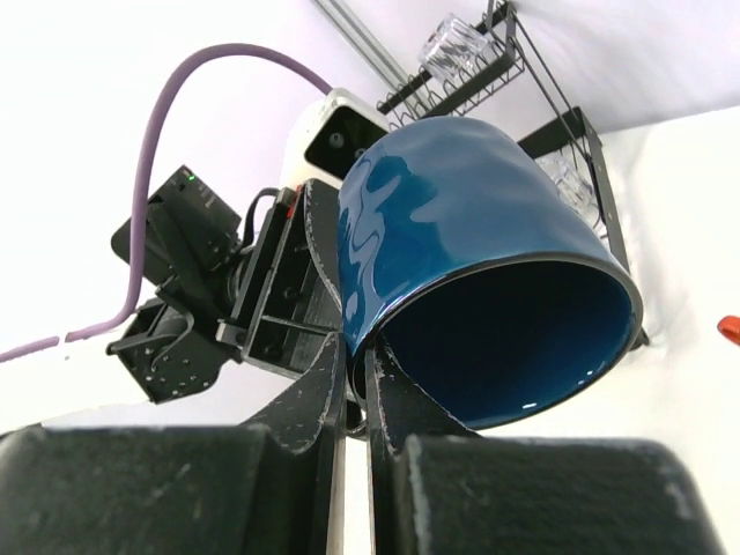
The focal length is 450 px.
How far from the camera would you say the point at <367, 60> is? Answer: Approx. 84.6 cm
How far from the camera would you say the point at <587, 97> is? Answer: Approx. 65.3 cm
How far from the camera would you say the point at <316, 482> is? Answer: Approx. 4.9 cm
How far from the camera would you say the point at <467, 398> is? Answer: Approx. 16.3 cm
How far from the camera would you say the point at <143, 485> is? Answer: Approx. 3.2 cm
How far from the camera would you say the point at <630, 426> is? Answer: Approx. 38.9 cm
